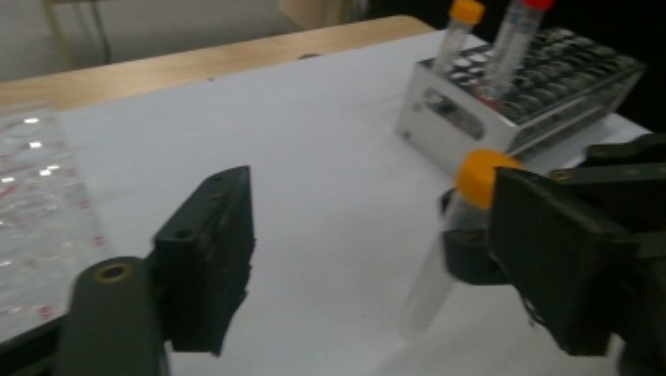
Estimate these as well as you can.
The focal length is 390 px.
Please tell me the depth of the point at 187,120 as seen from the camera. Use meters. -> 0.345
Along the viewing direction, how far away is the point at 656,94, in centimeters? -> 81.7
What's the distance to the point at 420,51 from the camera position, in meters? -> 0.516
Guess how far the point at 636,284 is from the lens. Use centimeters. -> 6.7
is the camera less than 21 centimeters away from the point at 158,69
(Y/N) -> N
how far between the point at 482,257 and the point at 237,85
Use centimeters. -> 32.3
